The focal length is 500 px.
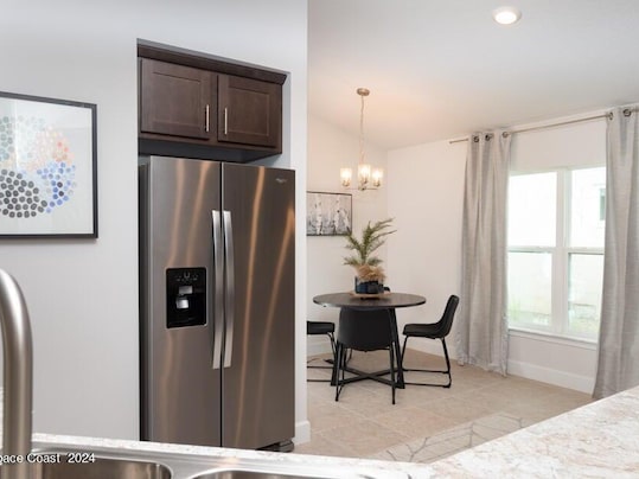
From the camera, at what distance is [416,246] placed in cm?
588

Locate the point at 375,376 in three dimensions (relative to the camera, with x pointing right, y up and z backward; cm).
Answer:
(52, -128, -463)

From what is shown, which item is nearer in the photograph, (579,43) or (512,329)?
(579,43)

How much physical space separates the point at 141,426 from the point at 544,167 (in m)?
3.96

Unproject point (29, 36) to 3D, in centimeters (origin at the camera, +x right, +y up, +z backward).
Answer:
(-136, 95, -233)

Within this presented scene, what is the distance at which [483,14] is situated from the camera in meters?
3.13

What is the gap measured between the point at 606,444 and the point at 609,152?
11.8ft

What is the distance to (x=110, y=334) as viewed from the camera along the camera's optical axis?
2.54 meters

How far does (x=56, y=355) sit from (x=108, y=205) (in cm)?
77

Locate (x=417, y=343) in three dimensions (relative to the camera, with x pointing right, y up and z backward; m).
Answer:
(1.17, -1.23, -5.90)

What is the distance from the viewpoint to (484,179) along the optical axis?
4.97 meters

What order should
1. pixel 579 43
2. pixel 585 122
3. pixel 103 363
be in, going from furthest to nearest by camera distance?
pixel 585 122
pixel 579 43
pixel 103 363

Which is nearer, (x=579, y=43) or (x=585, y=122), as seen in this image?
(x=579, y=43)

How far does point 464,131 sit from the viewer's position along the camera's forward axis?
512cm

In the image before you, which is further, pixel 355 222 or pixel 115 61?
pixel 355 222

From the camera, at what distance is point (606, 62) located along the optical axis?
3413mm

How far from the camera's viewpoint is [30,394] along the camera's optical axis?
586 millimetres

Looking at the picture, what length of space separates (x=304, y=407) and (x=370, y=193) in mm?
3425

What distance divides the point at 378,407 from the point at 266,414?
1.35 meters

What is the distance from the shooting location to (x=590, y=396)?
4144mm

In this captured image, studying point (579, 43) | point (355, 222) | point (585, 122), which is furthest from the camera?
point (355, 222)

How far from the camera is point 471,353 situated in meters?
5.11

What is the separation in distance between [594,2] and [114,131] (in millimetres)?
2738
